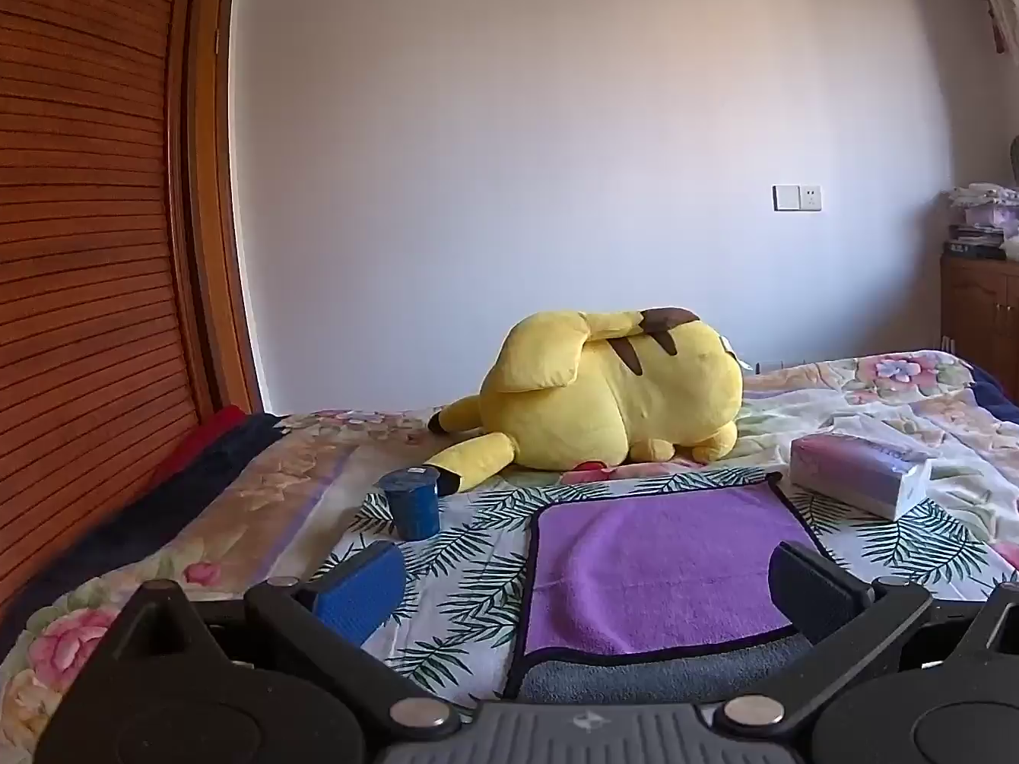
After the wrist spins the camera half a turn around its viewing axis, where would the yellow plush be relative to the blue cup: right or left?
left
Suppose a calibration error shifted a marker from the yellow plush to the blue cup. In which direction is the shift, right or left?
left
